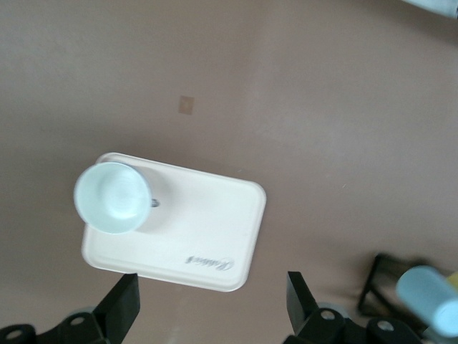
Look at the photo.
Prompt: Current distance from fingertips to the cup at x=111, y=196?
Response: 0.371 m

